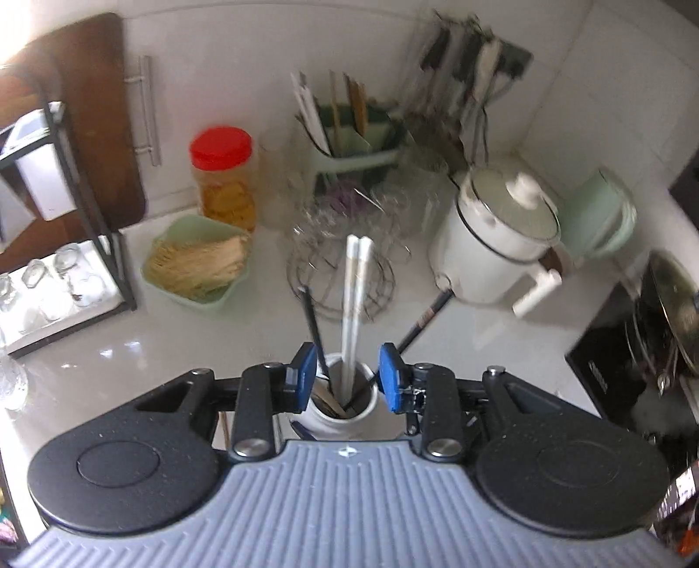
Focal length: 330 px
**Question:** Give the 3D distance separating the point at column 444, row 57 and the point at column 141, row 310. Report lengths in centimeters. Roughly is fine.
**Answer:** 65

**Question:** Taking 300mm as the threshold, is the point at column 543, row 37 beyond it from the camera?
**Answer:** yep

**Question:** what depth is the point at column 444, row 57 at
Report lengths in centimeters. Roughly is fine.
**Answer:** 47

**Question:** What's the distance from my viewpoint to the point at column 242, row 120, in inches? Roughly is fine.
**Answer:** 18

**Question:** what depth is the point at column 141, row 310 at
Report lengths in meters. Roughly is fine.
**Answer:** 0.41

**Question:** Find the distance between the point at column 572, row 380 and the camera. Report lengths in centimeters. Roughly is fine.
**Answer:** 50

